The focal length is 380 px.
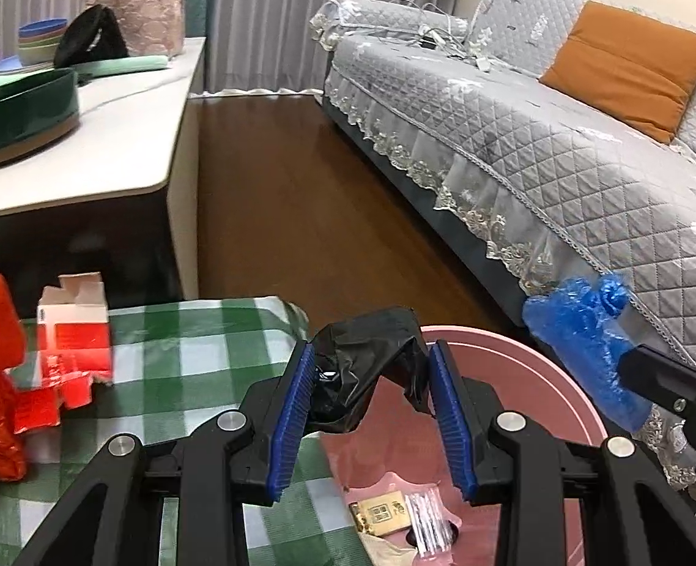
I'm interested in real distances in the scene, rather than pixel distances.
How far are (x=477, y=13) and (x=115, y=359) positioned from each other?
191.7cm

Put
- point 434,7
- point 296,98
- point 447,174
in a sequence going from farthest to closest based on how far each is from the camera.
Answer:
point 296,98 → point 434,7 → point 447,174

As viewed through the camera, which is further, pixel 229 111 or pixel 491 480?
pixel 229 111

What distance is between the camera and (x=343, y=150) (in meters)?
1.364

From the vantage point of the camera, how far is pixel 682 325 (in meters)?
0.324

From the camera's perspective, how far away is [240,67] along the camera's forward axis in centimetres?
177.0

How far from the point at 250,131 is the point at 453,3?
4.792 feet

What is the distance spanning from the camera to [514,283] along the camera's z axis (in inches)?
24.94

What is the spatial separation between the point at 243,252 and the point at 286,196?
11.36 inches

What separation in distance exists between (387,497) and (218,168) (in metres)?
1.073

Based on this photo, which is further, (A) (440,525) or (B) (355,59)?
(B) (355,59)

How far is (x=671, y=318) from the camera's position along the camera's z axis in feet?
1.115

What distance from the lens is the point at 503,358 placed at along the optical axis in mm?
326

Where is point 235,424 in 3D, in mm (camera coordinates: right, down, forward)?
(-26, 32, 78)

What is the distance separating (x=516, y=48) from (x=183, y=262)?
1529 mm

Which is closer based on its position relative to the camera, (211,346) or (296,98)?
(211,346)

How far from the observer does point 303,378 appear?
0.105 metres

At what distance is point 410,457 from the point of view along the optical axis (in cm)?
44.4

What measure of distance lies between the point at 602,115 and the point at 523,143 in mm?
468

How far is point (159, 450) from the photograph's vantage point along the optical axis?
0.075 m

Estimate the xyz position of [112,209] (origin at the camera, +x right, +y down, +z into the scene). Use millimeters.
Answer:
(-151, -44, 204)

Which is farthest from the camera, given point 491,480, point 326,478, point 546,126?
point 546,126

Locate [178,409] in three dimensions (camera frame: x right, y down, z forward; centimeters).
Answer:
(-10.3, 7.8, 20.3)
